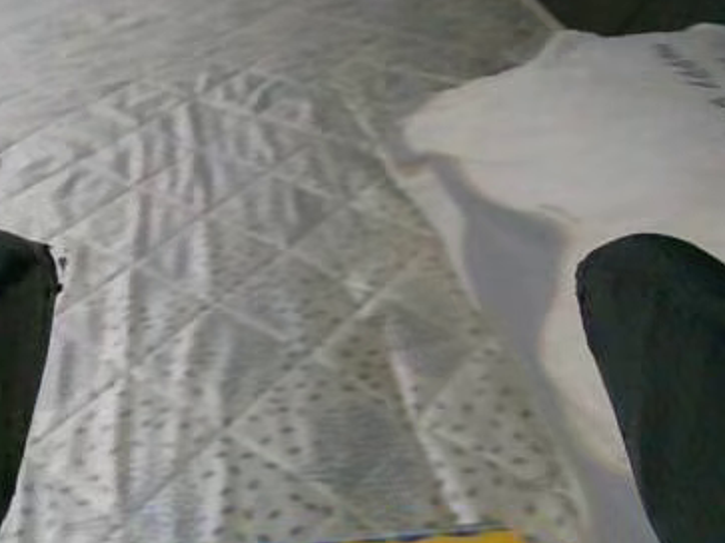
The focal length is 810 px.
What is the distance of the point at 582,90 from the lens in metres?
0.661

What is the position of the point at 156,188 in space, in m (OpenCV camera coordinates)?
(-0.215, -0.086, 0.830)

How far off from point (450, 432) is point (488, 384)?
0.057 meters

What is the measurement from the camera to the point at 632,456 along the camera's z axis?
10.3cm

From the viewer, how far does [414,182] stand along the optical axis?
0.758 m

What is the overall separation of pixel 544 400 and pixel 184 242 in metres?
0.371

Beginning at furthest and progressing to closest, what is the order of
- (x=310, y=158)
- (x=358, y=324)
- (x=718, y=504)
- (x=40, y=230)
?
(x=310, y=158) → (x=40, y=230) → (x=358, y=324) → (x=718, y=504)

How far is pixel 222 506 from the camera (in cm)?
55.1

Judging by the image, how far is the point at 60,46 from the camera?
1103 millimetres

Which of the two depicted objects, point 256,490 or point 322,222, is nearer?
point 256,490

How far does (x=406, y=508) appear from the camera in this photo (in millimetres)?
561

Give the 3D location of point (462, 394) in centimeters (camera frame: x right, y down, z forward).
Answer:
(7.3, 9.2, 63.8)

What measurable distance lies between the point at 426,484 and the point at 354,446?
0.183 feet

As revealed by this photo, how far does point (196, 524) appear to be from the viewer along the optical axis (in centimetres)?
53.9

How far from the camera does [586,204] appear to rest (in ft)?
1.874

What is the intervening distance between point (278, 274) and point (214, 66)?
1.410 feet

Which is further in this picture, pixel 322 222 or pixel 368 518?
pixel 322 222

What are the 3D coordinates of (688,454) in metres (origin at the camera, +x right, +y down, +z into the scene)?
(0.033, 0.018, 0.090)

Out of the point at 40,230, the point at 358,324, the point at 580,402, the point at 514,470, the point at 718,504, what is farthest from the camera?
the point at 40,230

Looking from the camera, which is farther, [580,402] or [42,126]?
[42,126]

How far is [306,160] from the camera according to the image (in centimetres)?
87.5

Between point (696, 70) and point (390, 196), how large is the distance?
298 millimetres

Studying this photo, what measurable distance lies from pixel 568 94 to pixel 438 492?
0.323m
